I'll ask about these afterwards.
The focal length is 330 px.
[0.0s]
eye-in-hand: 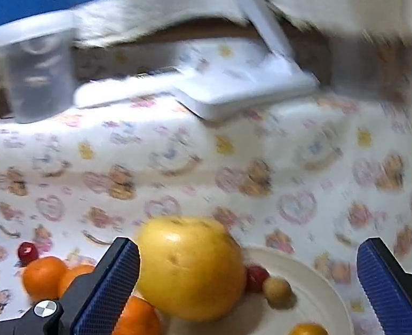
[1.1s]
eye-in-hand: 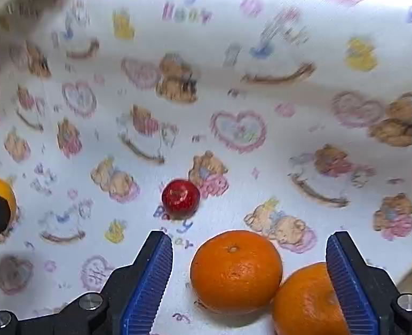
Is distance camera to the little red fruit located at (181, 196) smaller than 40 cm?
Yes.

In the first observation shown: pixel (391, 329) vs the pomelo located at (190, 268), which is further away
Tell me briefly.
The pomelo located at (190, 268) is farther.

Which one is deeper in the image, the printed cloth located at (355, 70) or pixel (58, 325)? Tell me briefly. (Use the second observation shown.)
The farther one is the printed cloth located at (355, 70).

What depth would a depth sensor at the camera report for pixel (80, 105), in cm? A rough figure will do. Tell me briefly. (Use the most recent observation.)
About 25 cm.

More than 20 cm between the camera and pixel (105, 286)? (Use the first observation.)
No.

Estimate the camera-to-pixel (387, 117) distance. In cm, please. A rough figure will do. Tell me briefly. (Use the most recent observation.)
Close to 16 cm.

